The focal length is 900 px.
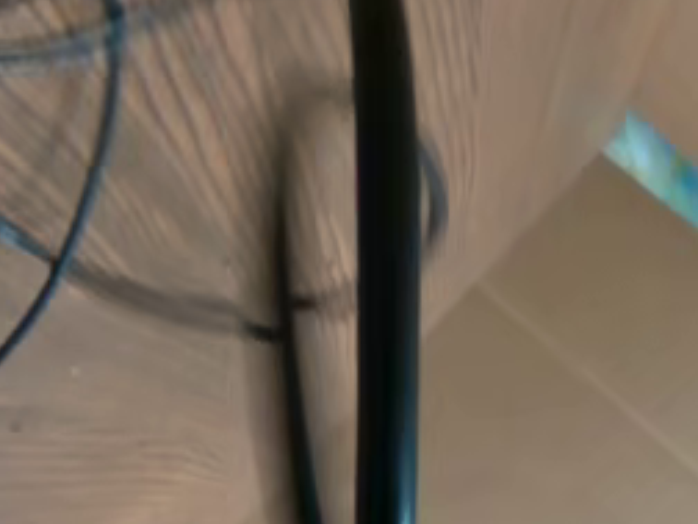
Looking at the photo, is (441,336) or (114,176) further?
(441,336)

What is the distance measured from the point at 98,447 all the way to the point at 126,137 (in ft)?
0.764

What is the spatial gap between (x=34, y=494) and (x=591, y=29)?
1.506 ft

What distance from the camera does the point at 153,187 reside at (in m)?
0.341

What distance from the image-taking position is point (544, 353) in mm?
985

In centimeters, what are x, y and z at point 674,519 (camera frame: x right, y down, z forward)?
(34.5, 27.3, 91.8)

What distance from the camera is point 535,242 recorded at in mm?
1023

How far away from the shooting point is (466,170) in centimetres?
64.7

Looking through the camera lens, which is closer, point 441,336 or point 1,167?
point 1,167

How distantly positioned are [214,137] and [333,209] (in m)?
0.162

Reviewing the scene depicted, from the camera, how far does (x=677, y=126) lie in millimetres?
922

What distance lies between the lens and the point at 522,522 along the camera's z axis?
935mm

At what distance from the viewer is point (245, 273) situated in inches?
18.27

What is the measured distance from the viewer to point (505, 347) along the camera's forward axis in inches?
39.00

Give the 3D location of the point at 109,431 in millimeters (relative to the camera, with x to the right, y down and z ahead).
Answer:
(-125, 89, 479)

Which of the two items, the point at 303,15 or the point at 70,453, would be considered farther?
the point at 70,453

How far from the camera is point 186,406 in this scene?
543 mm

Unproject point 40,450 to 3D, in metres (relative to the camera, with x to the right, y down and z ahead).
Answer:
(-0.144, 0.089, 0.428)

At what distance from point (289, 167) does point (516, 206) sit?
49.7cm

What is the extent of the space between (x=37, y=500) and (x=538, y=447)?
0.615 metres

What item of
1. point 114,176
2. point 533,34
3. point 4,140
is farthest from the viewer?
point 533,34

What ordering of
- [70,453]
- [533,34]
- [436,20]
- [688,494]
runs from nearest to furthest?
[436,20] → [70,453] → [533,34] → [688,494]

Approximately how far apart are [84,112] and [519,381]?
2.525 feet
